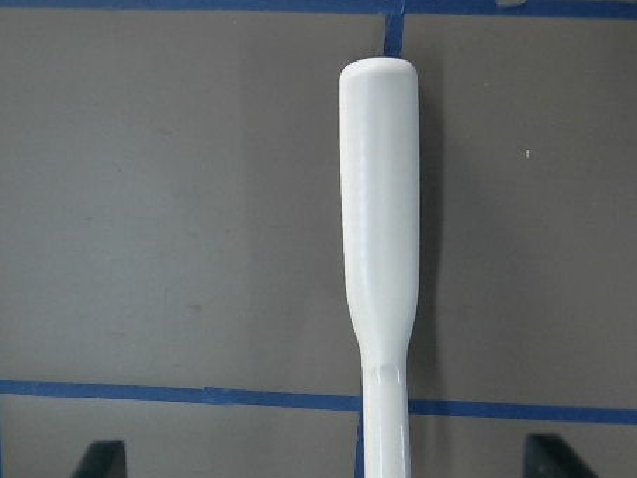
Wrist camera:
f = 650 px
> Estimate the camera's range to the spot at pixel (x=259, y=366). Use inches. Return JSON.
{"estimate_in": 16.0}
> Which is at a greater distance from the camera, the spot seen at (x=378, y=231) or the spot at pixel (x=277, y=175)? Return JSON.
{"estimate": "spot at pixel (x=277, y=175)"}
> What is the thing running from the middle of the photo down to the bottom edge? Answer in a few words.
A smooth white handle-like object
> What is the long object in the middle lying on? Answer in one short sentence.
It is lying on a grey surface marked with blue lines.
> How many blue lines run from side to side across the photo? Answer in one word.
Two
